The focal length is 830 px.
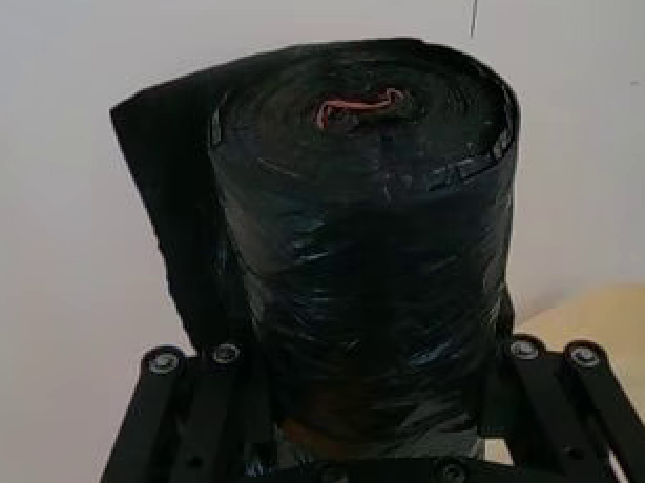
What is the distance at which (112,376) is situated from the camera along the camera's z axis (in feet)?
1.478

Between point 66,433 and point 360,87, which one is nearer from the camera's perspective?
point 360,87

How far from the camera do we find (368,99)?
0.139 meters

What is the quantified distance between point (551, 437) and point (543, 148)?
53.3 cm

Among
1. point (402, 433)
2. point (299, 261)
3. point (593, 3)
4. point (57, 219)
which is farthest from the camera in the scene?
point (593, 3)

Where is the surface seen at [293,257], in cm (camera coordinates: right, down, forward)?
(-0.4, 0.2, 13.0)

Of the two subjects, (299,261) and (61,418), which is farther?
(61,418)

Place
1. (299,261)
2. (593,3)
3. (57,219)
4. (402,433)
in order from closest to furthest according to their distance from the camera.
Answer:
(299,261) < (402,433) < (57,219) < (593,3)

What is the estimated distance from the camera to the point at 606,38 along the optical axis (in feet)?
2.176

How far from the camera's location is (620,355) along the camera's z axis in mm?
719

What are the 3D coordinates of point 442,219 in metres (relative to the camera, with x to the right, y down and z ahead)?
(0.018, -0.003, 0.123)

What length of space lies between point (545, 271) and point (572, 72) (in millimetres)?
167

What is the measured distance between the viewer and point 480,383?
0.153m

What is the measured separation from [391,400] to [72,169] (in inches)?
11.68

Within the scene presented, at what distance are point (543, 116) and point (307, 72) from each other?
1.717ft

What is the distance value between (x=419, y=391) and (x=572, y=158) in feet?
1.883

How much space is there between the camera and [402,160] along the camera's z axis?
12.6cm

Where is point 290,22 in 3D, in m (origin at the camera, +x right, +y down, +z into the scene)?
(-0.017, -0.122, 0.456)

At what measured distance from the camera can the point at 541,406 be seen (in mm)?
146

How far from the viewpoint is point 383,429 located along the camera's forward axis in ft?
0.488

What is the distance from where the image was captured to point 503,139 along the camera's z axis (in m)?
0.129

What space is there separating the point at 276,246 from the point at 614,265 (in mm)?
712

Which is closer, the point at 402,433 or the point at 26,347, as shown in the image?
the point at 402,433
